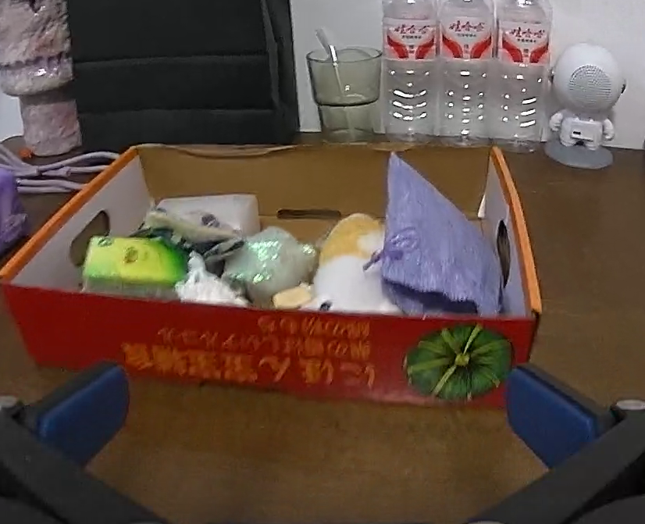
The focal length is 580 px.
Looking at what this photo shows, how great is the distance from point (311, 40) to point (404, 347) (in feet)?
1.622

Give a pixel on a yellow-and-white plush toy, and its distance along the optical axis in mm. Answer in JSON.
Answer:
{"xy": [349, 258], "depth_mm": 369}

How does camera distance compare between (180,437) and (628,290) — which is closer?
(180,437)

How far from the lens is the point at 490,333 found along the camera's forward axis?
290 mm

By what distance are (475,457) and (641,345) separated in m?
0.157

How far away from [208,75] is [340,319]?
16.11 inches

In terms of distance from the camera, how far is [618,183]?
1.862 feet

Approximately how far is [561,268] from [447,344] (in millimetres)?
198

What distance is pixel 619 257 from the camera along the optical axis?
450 millimetres

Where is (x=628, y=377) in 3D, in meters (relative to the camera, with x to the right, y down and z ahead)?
(0.197, 0.077, 0.333)

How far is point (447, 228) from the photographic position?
0.372 metres

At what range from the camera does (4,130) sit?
2.795 ft

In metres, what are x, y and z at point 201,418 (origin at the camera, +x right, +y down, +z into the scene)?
(-0.072, 0.093, 0.332)

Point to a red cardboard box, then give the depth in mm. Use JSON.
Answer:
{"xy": [271, 359], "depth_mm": 324}

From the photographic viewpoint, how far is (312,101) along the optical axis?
0.701 meters

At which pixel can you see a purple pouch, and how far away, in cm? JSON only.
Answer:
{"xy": [431, 246], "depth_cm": 34.8}

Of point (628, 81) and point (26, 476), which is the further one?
point (628, 81)

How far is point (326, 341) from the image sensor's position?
30.9 cm

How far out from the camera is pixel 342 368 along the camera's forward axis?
12.59 inches

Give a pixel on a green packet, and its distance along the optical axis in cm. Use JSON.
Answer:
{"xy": [134, 259], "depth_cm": 36.9}

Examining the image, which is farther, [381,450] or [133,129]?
[133,129]
